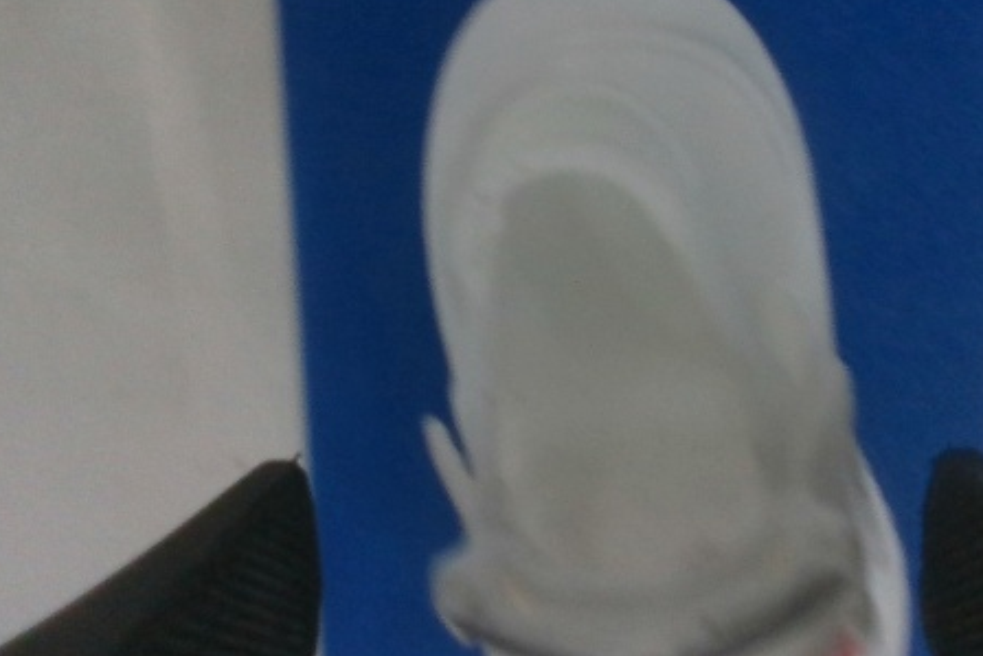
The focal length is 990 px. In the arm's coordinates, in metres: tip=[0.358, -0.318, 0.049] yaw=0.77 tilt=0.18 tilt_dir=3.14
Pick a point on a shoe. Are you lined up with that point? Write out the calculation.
Shoe: at (630, 306)
Where the gripper would land: (643, 437)
Offset right in the picture: about -0.001 m
Offset up in the picture: about 0.020 m
Picture right, in the arm's axes = (cos(yaw), sin(yaw)) = (cos(0.77), sin(0.77)) = (0.718, 0.696)
Picture up, in the arm's axes = (-sin(yaw), cos(yaw)) = (-0.696, 0.718)
Move = offset right * picture right + offset up * picture up = -0.001 * (0.718, 0.696) + 0.020 * (-0.696, 0.718) = (-0.015, 0.014) m
Target = tip + move = (0.358, -0.318) + (-0.015, 0.014) = (0.343, -0.304) m
Distance to move = sqrt((-0.015)^2 + 0.014^2) = 0.021 m
Lined up (within 0.02 m)? 0.021 >= 0.02, so no
